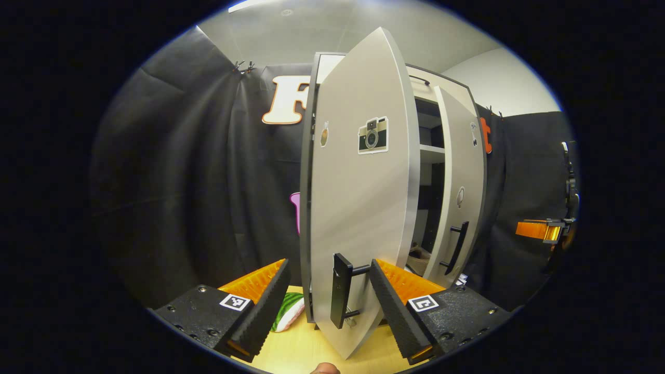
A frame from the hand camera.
point [214, 194] camera range:
54 cm
further back: point [378, 287] or point [217, 230]:
Point [217, 230]
distance from the brown shoe at [418, 254] to point [217, 230]:
77 cm
camera-to-point [216, 197] distance:
55 cm
camera range to the brown shoe at [418, 254]:
49 cm
camera depth of point [416, 166]:
12 cm
camera proximity point [238, 285] vs point [253, 104]:
Point [238, 285]
